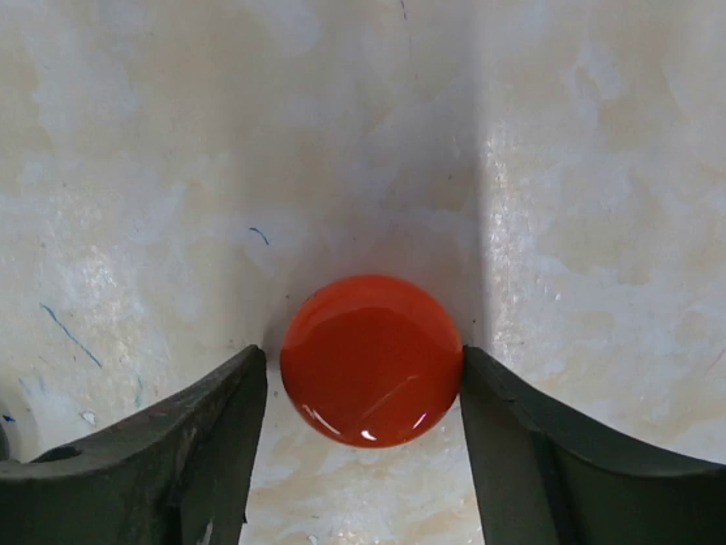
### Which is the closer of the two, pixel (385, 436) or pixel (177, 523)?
pixel (177, 523)

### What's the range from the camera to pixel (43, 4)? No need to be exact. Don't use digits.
thirteen centimetres

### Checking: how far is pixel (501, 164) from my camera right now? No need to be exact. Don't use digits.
thirteen centimetres

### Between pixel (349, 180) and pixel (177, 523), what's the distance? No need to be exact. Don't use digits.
nine centimetres

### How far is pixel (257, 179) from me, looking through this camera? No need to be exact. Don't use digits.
fourteen centimetres

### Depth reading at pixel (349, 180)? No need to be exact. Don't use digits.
fourteen centimetres

